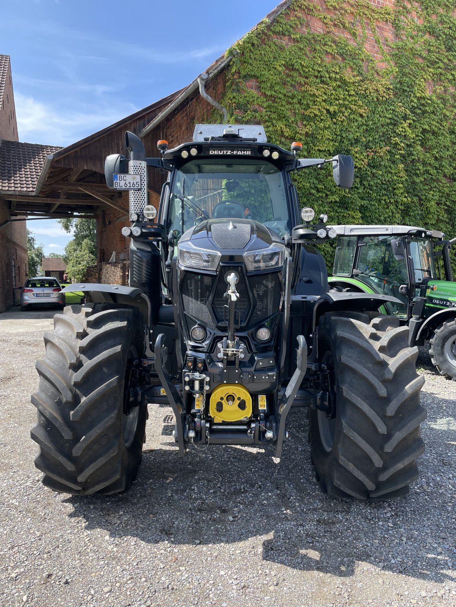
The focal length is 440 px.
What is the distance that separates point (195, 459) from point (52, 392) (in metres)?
1.47

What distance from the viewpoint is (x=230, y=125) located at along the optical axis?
13.6 feet

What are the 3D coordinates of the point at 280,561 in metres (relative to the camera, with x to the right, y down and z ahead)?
(0.29, 1.42, 2.42)

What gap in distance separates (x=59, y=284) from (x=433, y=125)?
15.2 m

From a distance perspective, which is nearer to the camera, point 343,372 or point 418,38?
point 343,372

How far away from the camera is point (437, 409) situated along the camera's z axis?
5238 mm

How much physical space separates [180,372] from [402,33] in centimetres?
1285

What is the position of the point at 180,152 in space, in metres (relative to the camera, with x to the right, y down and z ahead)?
(-0.41, -1.29, 3.75)

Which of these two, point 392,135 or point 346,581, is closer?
point 346,581

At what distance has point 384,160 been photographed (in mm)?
11367

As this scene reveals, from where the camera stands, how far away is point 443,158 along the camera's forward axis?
1216 cm

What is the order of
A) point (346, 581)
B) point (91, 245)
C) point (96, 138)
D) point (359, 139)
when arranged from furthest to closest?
1. point (91, 245)
2. point (96, 138)
3. point (359, 139)
4. point (346, 581)

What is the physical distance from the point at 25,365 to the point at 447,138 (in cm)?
1201

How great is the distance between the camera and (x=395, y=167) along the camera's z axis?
11445 millimetres

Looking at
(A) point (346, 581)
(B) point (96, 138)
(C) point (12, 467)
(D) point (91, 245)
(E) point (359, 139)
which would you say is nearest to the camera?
(A) point (346, 581)

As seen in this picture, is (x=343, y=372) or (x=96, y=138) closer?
(x=343, y=372)

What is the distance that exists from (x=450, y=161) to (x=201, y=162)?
35.7 feet

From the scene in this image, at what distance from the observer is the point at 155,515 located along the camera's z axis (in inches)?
112

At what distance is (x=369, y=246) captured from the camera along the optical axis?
7992 millimetres

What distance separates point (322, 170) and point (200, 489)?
896 centimetres

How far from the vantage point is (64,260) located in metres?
69.7

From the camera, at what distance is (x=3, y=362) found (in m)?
7.65

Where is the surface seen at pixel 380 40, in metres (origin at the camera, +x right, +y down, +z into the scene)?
(4.00, -6.93, 11.55)
